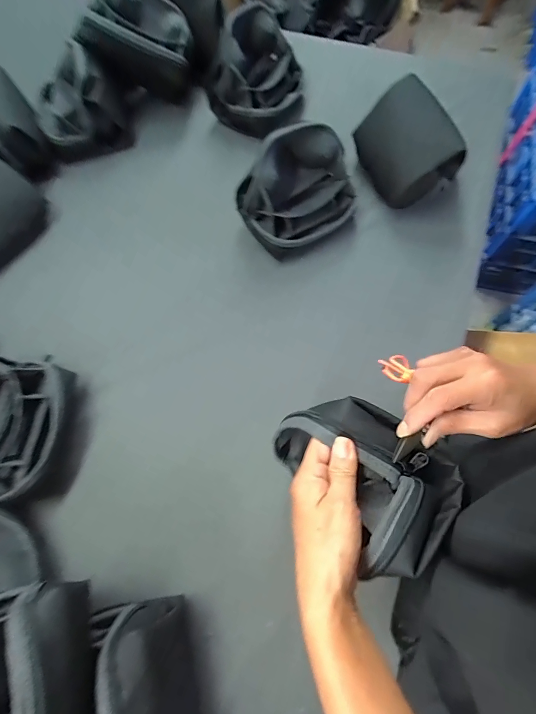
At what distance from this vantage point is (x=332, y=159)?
1.670 feet

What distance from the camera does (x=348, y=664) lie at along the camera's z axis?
207 mm

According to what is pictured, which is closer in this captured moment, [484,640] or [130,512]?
[484,640]

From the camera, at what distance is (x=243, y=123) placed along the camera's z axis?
0.659 meters

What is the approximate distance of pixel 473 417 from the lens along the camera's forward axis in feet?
0.871

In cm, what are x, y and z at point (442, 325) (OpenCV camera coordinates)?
(38.5, -7.0, 76.1)

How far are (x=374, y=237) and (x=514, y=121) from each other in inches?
40.38

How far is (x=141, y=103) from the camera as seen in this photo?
0.745 metres

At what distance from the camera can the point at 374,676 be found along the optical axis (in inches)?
8.28

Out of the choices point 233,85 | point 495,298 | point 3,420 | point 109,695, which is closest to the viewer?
point 109,695

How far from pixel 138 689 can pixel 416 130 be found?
790 mm

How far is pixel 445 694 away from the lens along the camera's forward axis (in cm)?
26.4

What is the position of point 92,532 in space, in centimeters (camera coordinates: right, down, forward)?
(-22.6, 22.5, 44.4)

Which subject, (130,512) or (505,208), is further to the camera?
(505,208)

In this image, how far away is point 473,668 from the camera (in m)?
0.213

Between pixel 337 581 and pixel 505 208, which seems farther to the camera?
pixel 505 208

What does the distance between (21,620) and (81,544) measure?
17.5 centimetres

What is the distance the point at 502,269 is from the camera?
4.192 feet

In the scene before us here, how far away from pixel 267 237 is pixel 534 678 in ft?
1.649

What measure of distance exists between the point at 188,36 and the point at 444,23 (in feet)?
5.660

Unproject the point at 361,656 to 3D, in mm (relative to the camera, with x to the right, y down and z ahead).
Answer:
(58, 185, 213)

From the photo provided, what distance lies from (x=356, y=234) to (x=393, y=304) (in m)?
0.210

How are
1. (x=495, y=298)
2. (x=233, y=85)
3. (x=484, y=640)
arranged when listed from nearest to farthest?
(x=484, y=640) < (x=233, y=85) < (x=495, y=298)
